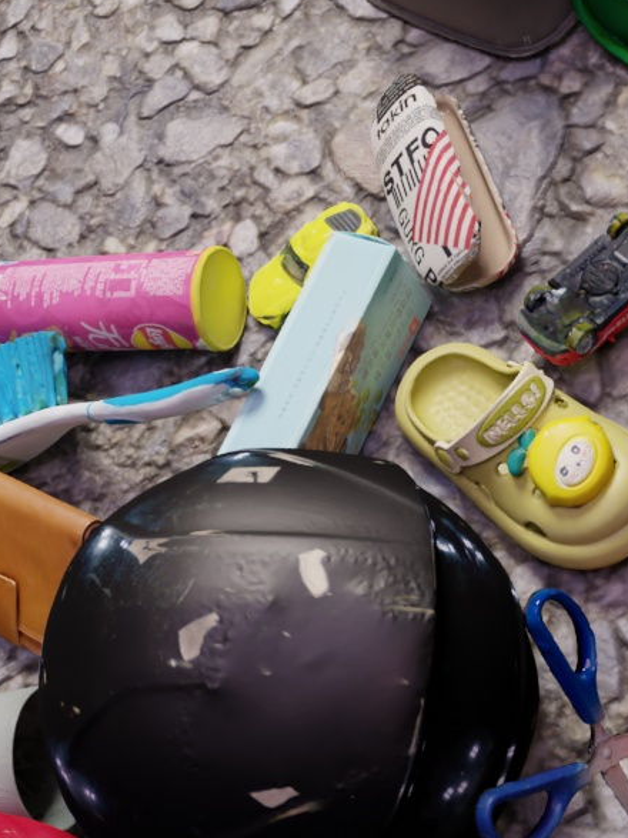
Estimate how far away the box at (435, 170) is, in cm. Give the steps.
Endpoints: (393, 83), (482, 288)
Physical size: about 15.0 cm
Size in the image = sqrt((482 - 393)^2 + (288 - 83)^2) = 223 px
Focal length: about 1310 px
Distance from the camera = focal length * physical size / size in the image = 1310 * 15.0 / 223 = 88.1 cm
